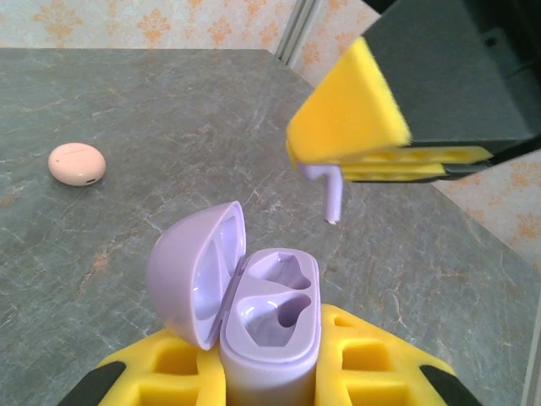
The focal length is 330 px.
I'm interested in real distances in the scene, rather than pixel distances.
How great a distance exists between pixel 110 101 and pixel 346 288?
374 mm

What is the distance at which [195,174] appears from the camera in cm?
39.7

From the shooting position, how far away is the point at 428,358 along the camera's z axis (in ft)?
0.20

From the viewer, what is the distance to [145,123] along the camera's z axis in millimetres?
425

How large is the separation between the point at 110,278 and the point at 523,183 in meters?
0.65

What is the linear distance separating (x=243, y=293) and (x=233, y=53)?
0.70 metres

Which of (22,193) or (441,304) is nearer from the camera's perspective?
(22,193)

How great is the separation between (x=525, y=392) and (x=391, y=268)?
0.19m

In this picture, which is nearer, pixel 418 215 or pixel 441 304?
pixel 441 304

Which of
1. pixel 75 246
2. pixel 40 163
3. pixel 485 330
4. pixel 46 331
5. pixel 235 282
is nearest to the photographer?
pixel 235 282

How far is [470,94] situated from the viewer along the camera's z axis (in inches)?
3.70

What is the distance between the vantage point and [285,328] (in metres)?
0.07

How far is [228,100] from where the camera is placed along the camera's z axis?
54.5 cm

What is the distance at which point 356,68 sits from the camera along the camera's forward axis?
98 millimetres

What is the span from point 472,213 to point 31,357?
0.70 meters

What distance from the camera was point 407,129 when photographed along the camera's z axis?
3.71 inches

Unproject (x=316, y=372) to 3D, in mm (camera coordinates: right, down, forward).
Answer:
(9, 31, 61)

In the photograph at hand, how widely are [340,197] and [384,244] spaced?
351mm

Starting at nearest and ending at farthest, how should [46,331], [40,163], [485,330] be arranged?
[46,331], [40,163], [485,330]

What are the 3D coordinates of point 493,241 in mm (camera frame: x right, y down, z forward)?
(387, 64, 563)

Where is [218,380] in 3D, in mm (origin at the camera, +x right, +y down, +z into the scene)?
(-8, 31, 58)

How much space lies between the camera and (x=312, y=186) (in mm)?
471

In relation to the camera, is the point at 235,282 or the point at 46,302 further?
the point at 46,302
